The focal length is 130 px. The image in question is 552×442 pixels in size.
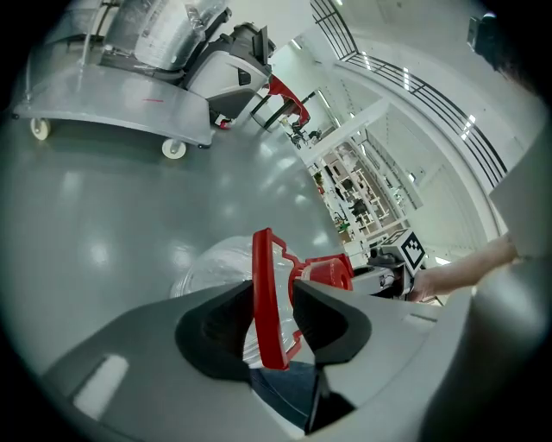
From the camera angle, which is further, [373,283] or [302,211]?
[302,211]

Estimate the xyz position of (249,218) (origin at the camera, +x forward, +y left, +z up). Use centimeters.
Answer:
(81.9, 16.8, -0.3)

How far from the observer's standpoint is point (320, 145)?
2596mm

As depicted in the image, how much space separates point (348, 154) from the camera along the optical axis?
2.464m

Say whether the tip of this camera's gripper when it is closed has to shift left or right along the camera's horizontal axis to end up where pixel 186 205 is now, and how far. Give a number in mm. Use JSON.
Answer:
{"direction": "left", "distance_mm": 427}

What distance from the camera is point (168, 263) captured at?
38.8cm

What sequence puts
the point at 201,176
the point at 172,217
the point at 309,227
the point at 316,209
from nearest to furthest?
the point at 172,217, the point at 201,176, the point at 309,227, the point at 316,209

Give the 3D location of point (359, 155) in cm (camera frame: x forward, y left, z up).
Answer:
(238.7, -179.3, 135.3)

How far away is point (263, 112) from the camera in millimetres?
2705

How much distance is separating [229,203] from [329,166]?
2862 millimetres

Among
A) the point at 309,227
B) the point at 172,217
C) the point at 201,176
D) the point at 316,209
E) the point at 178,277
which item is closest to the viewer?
the point at 178,277

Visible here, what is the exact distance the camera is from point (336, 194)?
2.418 metres

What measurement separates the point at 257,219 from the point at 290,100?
83.62 inches

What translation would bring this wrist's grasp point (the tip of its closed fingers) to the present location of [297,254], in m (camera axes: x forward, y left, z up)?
(0.927, -0.170, -0.240)

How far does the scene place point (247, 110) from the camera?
193.0 cm

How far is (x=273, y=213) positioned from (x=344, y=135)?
8.185 ft

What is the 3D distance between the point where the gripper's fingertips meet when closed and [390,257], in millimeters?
205

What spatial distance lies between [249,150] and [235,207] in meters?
0.810

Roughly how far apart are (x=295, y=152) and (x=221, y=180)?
2720mm

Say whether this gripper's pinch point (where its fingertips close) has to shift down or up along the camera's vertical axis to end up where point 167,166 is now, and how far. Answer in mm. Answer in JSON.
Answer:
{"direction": "up", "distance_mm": 321}

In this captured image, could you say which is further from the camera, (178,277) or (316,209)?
(316,209)

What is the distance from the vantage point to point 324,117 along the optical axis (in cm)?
599.0

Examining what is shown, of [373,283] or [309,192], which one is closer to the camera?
[373,283]

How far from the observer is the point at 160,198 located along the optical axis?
17.96 inches

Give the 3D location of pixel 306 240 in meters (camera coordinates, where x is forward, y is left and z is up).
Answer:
(1.263, -0.301, -0.219)

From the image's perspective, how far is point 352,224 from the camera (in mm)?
2305

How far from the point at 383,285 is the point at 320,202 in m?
2.292
